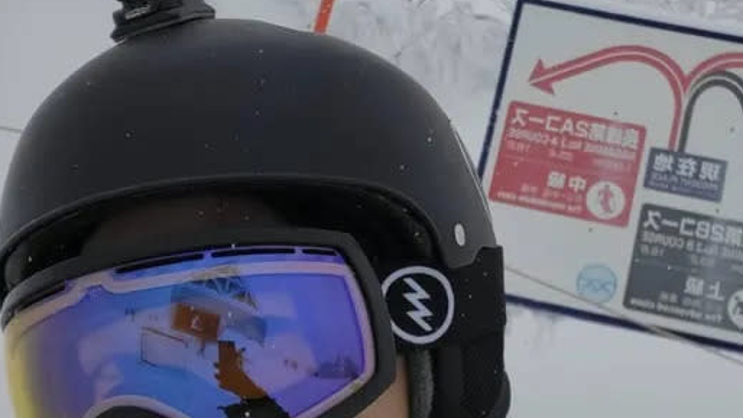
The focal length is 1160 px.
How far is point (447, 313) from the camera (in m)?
0.56
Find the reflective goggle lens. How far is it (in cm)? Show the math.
Pixel: (190, 349)
Edges: (10, 381), (369, 320)
Apparent span = sqrt((369 - 10)**2 + (381 - 320)**2) = 364 px
Real span ~ 16.4 cm
Distance = focal length * real span / apparent span = 1160 * 16.4 / 364 = 52.3 cm
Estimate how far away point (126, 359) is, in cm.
52.6
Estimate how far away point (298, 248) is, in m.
0.53
